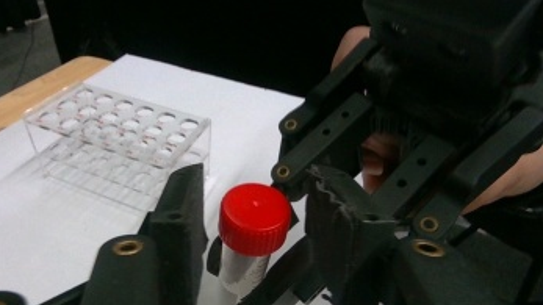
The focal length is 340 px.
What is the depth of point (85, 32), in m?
1.34
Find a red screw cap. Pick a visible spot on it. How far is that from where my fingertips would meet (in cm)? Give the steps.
Where the fingertips would meet: pixel (254, 204), depth ≈ 11.4 cm
Red screw cap: pixel (254, 221), depth ≈ 9.8 cm
Forward = object depth - fingertip depth = 9.8 - 11.4 = -1.6 cm
Right of the fingertips ≈ -0.1 cm
Down from the fingertips ≈ 0.4 cm
Distance = √(forward² + right² + down²) = √((-1.6)² + (-0.1)² + 0.4²) = 1.7 cm
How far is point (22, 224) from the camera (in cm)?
30.7
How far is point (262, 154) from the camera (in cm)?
40.2
